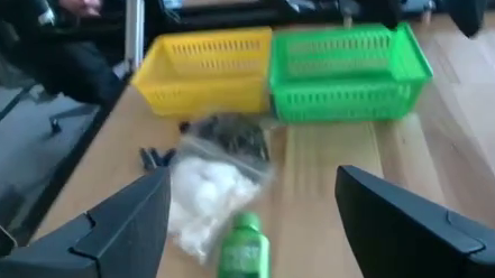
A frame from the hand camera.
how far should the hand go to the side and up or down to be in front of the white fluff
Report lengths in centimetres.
2.5 cm left / 11.1 cm down
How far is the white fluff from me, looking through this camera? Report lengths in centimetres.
30.7 cm
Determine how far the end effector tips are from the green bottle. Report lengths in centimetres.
16.7 cm
